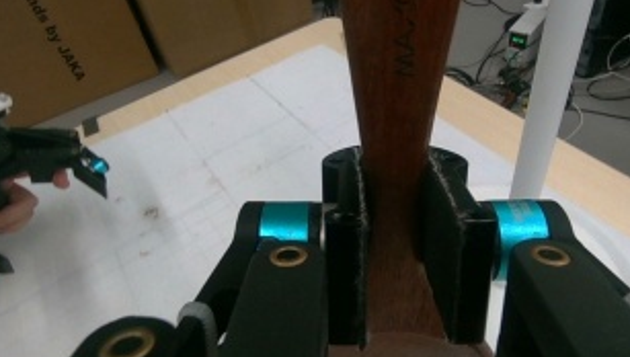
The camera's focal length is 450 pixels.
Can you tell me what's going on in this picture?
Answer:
A black gripper with blue bands holds a brown wooden object above a white-topped table, while a hand and another black device show at the left and cardboard boxes and cables sit in the background.
What is the Euclidean distance between the spot at pixel (401,76) and pixel (524,195), in millimetres? Just the number.
Answer:
238
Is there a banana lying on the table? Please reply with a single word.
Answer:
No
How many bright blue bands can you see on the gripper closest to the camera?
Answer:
Two bands
